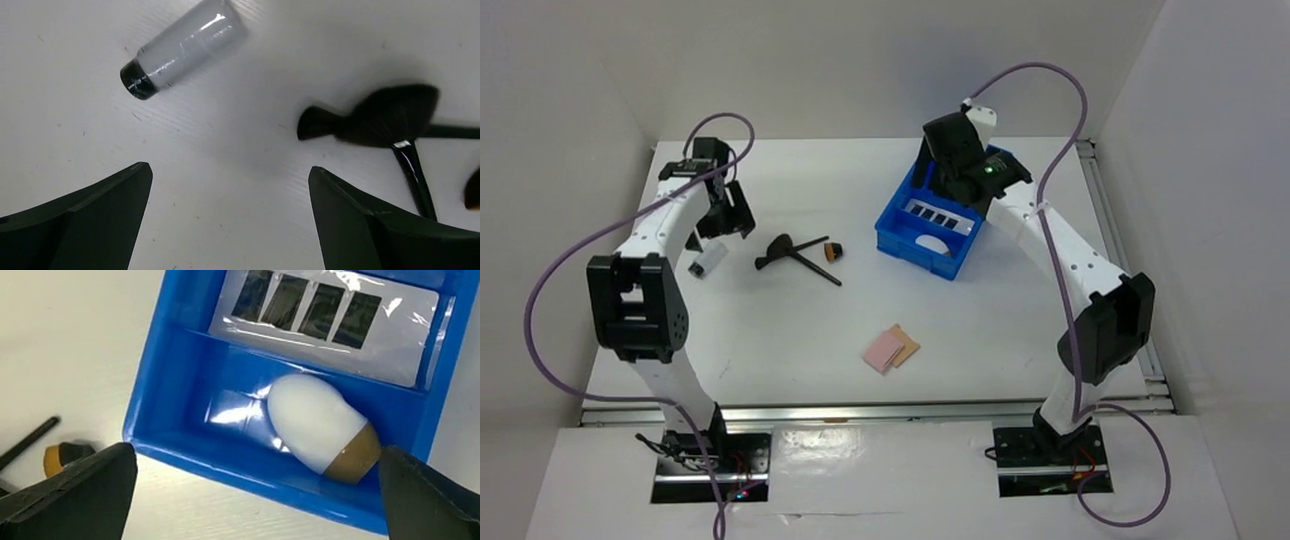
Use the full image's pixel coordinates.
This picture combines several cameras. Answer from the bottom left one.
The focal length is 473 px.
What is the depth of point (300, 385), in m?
0.361
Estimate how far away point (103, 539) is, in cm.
12.3
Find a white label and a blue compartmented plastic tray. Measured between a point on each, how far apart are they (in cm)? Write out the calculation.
White label: at (330, 316), depth ≈ 37.4 cm
Blue compartmented plastic tray: at (179, 291), depth ≈ 32.4 cm
Difference across the image ≈ 11.0 cm
Depth difference = 37.4 - 32.4 = 5.0 cm
Straight-line distance = √(difference across the image² + depth difference²) = √(11.0² + 5.0²) = 12.1 cm
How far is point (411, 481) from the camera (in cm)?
11.5
